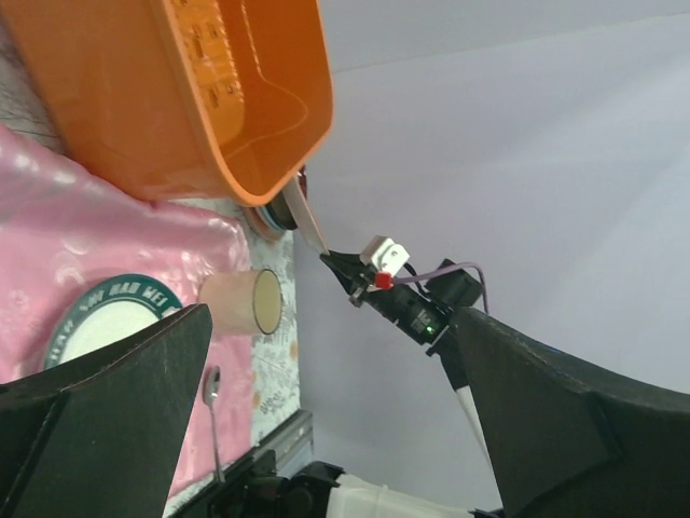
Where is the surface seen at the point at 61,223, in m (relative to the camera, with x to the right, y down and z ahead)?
(-0.232, -0.033, 0.354)

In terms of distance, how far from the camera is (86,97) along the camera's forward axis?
318 millimetres

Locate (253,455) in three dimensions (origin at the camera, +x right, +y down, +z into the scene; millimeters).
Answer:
(-132, 308, 672)

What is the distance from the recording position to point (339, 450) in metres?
0.909

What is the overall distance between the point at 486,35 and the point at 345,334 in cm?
65.7

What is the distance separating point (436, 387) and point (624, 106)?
62.9cm

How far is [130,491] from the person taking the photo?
93 mm

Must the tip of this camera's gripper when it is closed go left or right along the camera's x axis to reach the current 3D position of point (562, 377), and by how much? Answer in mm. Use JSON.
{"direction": "right", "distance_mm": 46}

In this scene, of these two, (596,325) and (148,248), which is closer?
(148,248)

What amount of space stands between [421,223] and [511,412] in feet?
2.564

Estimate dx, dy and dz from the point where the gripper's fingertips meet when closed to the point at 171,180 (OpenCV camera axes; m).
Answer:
(-0.134, -0.085, 0.196)

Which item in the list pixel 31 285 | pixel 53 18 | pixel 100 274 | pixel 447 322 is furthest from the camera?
pixel 447 322

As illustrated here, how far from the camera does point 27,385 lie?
0.249 feet

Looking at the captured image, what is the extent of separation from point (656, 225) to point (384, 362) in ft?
1.814

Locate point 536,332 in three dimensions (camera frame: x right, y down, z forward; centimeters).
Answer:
(37.4, 13.1, 78.8)

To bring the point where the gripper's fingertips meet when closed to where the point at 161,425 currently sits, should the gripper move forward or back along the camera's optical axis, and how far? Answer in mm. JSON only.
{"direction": "back", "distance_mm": 41}

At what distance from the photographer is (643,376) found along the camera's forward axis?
2.395ft

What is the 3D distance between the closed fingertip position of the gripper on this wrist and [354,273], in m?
0.443

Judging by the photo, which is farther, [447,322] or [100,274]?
[447,322]

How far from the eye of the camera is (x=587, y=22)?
30.86 inches

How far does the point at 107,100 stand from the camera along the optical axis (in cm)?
31.3

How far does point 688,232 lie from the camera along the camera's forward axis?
2.337 feet

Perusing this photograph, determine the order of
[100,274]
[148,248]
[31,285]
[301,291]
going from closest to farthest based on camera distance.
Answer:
[31,285] < [100,274] < [148,248] < [301,291]

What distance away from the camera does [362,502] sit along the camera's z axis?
566mm

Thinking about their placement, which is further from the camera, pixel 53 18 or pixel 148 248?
pixel 148 248

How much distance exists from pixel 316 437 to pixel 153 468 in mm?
884

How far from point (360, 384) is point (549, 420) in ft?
2.750
